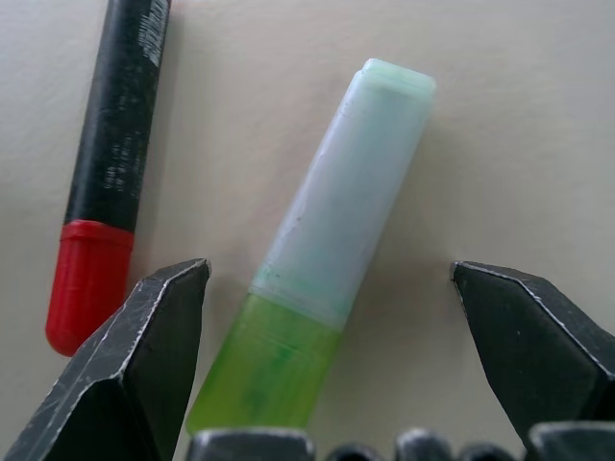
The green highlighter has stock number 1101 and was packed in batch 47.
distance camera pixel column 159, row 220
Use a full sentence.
The camera sees pixel column 159, row 220 at a depth of 11.2 cm.
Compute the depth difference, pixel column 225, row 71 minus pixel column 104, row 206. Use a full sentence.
The additional distance from the camera to pixel column 225, row 71, beyond pixel column 104, row 206, is 2.2 cm.
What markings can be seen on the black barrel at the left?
It has a pale barcode and some small pale printing.
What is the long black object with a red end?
It is a marker pen.
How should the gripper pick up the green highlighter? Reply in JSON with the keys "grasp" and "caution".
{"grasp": "close the jaws across its narrow width, near the middle", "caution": "use gentle force and don't pull the cap off"}
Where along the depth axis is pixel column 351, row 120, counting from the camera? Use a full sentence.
The z-distance from the camera to pixel column 351, row 120 is 10.3 cm.
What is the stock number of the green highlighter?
Stock number 1101
